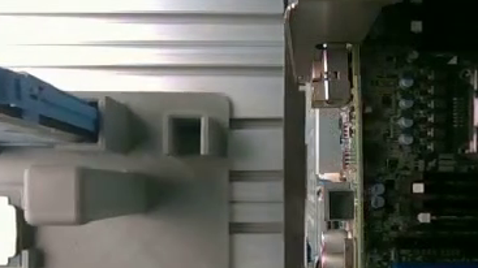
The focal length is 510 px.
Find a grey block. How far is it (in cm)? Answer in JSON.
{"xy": [64, 194], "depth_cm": 24.7}
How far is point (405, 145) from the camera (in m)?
0.38
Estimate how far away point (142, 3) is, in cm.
38.6
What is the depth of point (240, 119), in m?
0.39
